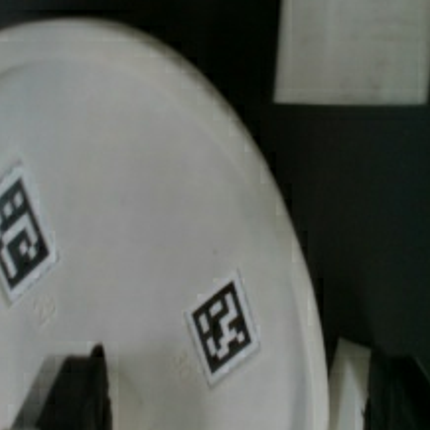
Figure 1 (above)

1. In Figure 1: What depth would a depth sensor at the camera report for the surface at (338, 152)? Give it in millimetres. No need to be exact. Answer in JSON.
{"value_mm": 127}
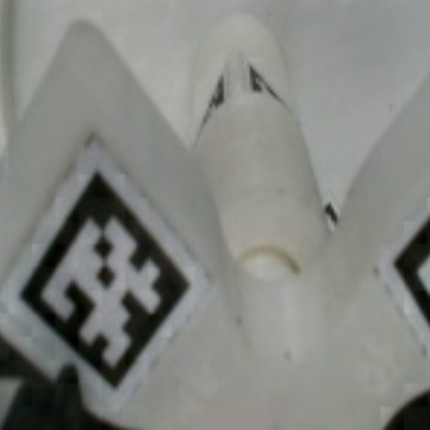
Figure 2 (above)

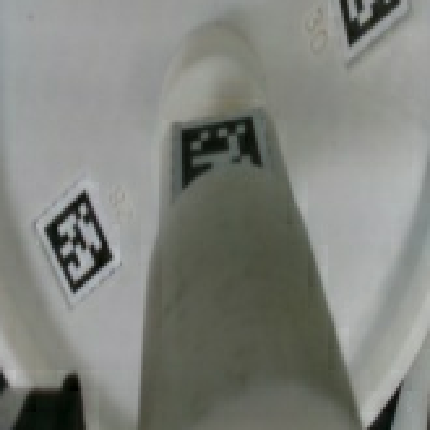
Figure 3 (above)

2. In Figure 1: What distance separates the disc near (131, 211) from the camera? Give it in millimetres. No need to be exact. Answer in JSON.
{"value_mm": 122}
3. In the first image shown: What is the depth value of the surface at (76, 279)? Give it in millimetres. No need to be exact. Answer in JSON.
{"value_mm": 127}
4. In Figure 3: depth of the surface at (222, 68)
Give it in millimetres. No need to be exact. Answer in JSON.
{"value_mm": 132}
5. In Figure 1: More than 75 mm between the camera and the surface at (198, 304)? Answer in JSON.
{"value": true}
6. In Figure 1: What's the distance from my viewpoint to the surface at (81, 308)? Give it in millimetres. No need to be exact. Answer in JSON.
{"value_mm": 130}
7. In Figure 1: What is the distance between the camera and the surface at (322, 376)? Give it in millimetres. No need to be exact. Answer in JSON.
{"value_mm": 126}
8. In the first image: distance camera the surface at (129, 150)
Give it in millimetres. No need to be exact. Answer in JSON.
{"value_mm": 117}
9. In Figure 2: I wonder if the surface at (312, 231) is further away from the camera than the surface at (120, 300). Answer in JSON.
{"value": true}
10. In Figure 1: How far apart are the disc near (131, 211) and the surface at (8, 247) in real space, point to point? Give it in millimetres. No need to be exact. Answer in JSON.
{"value_mm": 50}
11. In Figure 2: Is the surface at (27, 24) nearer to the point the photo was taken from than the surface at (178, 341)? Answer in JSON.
{"value": false}
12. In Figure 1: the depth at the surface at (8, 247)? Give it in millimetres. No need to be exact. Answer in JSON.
{"value_mm": 124}
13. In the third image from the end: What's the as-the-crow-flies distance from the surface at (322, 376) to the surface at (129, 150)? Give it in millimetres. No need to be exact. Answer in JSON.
{"value_mm": 91}
